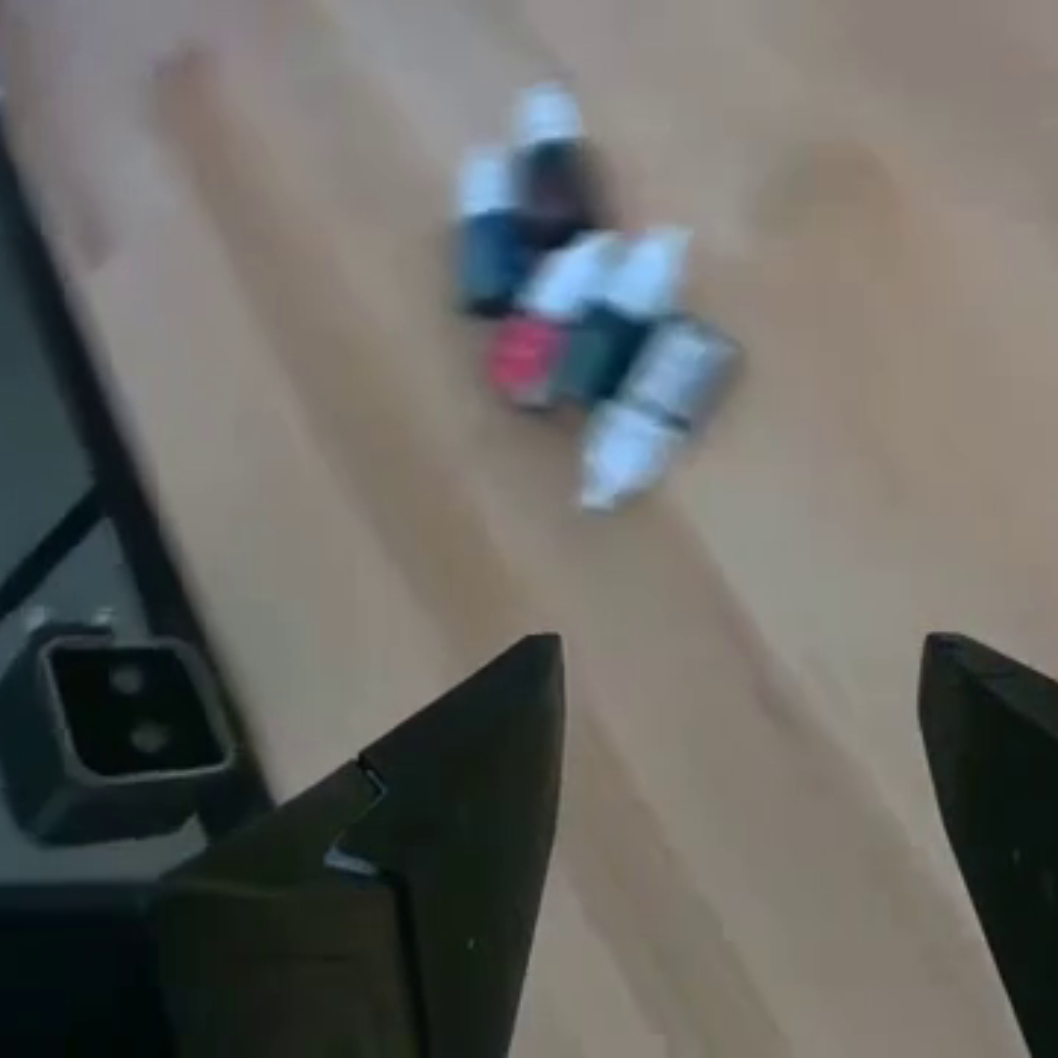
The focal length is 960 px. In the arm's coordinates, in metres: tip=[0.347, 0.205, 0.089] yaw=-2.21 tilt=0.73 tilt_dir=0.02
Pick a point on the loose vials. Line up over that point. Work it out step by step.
Loose vials: at (583, 280)
Where the gripper would land: (951, 695)
Offset right in the picture: about -0.079 m
Offset up in the picture: about 0.100 m
Picture right, in the arm's axes = (cos(yaw), sin(yaw)) = (cos(-2.21), sin(-2.21)) = (-0.597, -0.803)
Picture up, in the arm's axes = (-sin(yaw), cos(yaw)) = (0.803, -0.597)
Move = offset right * picture right + offset up * picture up = -0.079 * (-0.597, -0.803) + 0.100 * (0.803, -0.597) = (0.127, 0.004) m
Goal = tip + move = (0.347, 0.205) + (0.127, 0.004) = (0.474, 0.209) m
Distance to move = sqrt(0.127^2 + 0.004^2) = 0.127 m
Lined up to begin with (within 0.02 m)? 0.127 >= 0.02, so no
